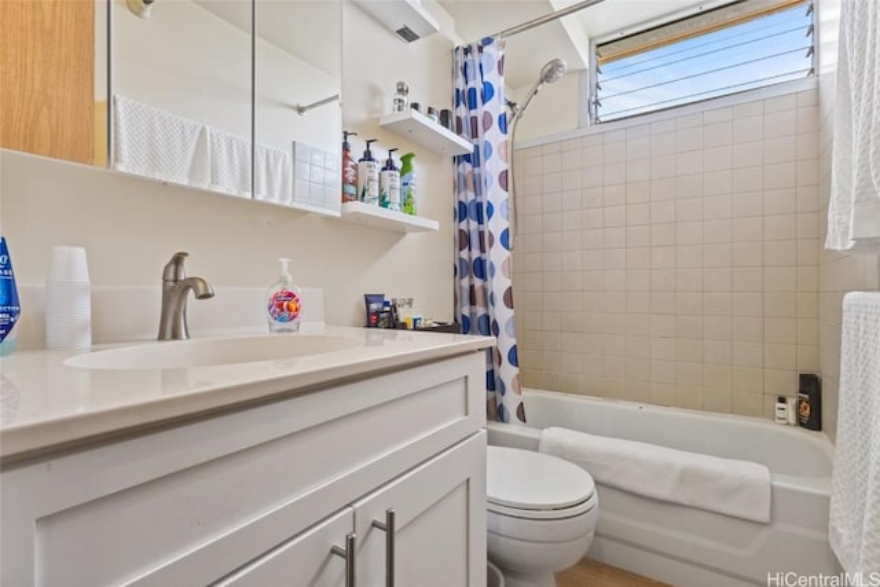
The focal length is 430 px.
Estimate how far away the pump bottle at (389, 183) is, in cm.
152.3
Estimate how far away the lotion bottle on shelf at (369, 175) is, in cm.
147.1
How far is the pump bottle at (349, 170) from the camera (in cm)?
142.3
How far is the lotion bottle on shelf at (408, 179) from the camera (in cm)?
164.0
